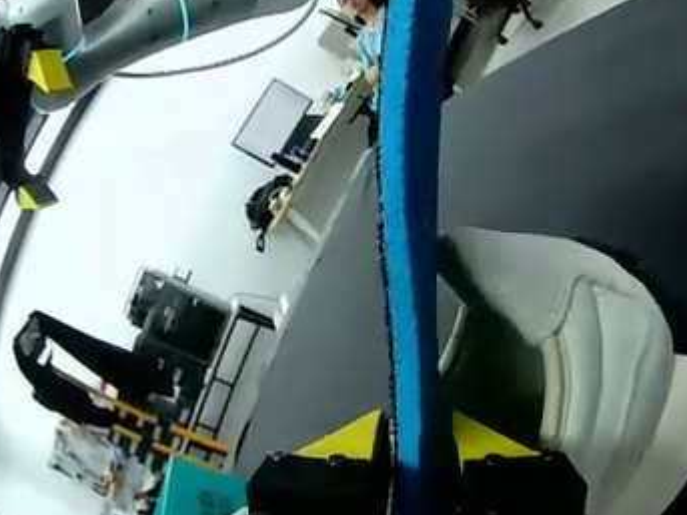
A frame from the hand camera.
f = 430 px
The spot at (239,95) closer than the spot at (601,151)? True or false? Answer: false
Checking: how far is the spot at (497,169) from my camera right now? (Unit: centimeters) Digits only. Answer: 36
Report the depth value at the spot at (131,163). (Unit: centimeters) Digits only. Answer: 281
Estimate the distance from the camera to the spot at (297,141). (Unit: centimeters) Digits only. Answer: 295
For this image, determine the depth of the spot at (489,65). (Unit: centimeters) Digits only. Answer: 267
